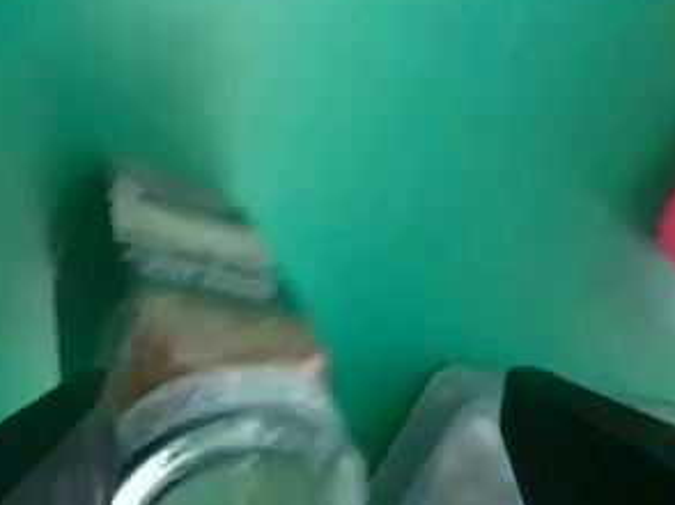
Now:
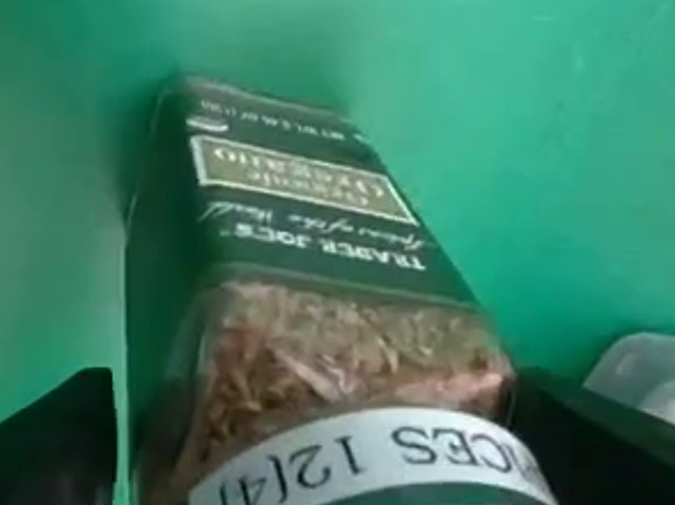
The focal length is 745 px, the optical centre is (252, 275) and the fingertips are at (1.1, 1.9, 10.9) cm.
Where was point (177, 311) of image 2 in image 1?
[102, 321]
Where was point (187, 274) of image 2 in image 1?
[110, 295]
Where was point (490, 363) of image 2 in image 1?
[314, 354]
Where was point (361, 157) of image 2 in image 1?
[231, 224]
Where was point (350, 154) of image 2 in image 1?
[223, 223]
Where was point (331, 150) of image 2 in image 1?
[210, 219]
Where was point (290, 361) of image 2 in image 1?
[179, 347]
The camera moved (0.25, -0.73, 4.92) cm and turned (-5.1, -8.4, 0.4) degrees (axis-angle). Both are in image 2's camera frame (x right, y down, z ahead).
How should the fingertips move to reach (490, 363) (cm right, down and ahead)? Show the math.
Same point in image 1: (314, 354)
Lens distortion: small
Corrected for the turn = (314, 354) rotated by (5.1, 8.4, -0.4) degrees = (426, 288)
Parallax in y = 288 - 363 = -75 px
Pixels from centre = 288 - 275 = 13 px
Depth = (focal length * move down - pixels from centre * move ahead) / parallax = (745 * (-0.73) - 13 * 4.92) / (-75) = (-543.85 - 63.96) / (-75) = -607.81 / (-75) = 8.1 cm
Right of the camera = (x - centre x) * depth / focal length = (490 - 252) * 8.1 / 745 = 2.6 cm
Down from the camera = (y - centre y) * depth / focal length = (363 - 275) * 8.1 / 745 = 1.0 cm
From the fingertips = (right, down, depth) - fingertips = (2.6, 1.0, 8.1) - (1.1, 1.9, 10.9) = (1.5, -0.9, -2.8) cm
Would closing now pinch that exact spot? no
